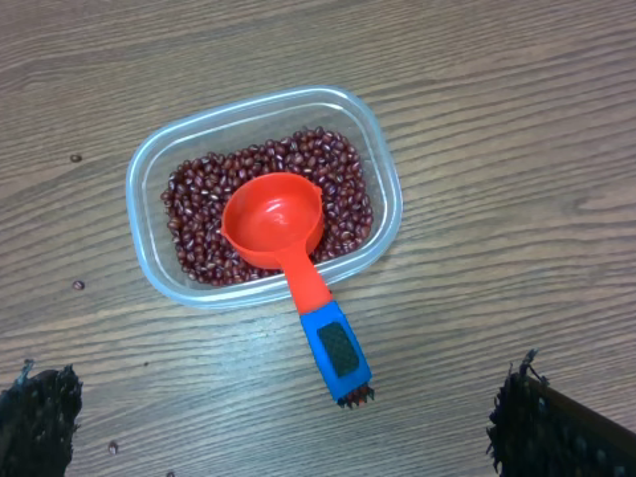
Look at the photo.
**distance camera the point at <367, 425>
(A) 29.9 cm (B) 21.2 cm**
A

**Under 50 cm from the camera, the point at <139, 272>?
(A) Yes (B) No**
A

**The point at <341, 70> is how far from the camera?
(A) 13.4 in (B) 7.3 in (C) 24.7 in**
A

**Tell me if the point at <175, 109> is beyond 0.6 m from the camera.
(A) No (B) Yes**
A

